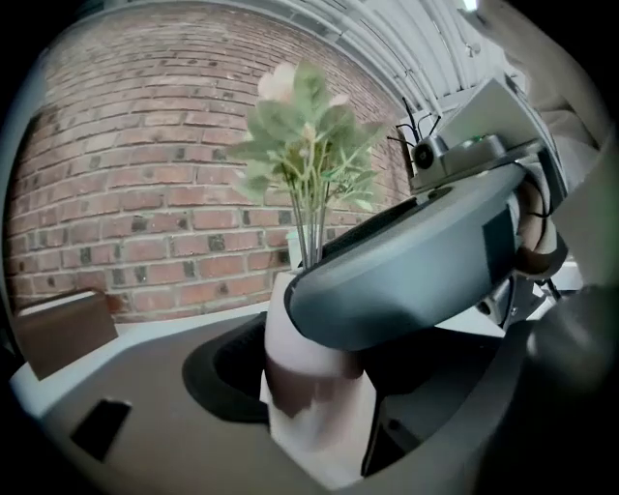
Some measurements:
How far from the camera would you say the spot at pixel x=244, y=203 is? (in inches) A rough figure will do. 14 inches
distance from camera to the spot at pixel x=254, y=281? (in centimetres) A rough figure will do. 38 centimetres
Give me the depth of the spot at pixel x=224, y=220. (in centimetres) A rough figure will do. 34 centimetres
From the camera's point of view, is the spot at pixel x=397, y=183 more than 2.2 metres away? No
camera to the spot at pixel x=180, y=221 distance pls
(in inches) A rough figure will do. 11 inches
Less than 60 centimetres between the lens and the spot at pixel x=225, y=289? Yes
